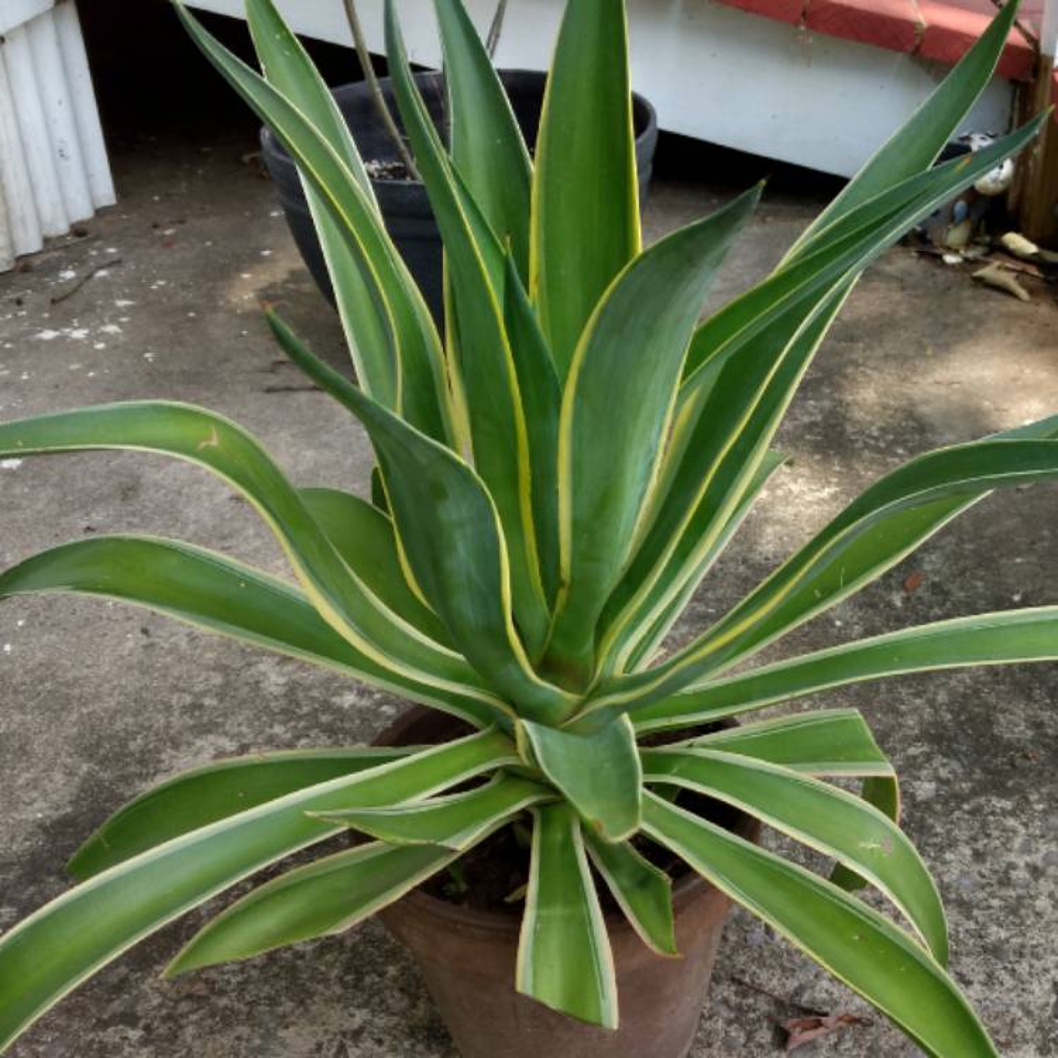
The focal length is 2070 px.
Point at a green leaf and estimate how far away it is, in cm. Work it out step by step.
Location: (754, 394)
Edge pixels: (601, 648), (1037, 123)
Size in the image = sqrt((1037 - 601)^2 + (648 - 123)^2) = 682 px
True size ≈ 44.3 cm
Depth = focal length * true size / size in the image = 2070 * 44.3 / 682 = 134.5 cm
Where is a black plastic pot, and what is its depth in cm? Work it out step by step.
Location: (411, 192)
Edge pixels: (284, 212), (651, 107)
Size in the image = sqrt((651 - 284)^2 + (212 - 107)^2) = 382 px
True size ≈ 38.2 cm
Depth = focal length * true size / size in the image = 2070 * 38.2 / 382 = 207.0 cm
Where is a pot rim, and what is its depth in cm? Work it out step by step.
Location: (436, 75)
Edge pixels: (261, 129), (648, 100)
Size in the image = sqrt((648 - 261)^2 + (129 - 100)^2) = 388 px
True size ≈ 39.1 cm
Depth = focal length * true size / size in the image = 2070 * 39.1 / 388 = 208.6 cm
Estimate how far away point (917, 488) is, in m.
1.255
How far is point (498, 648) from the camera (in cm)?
132.1
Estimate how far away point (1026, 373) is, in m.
2.130
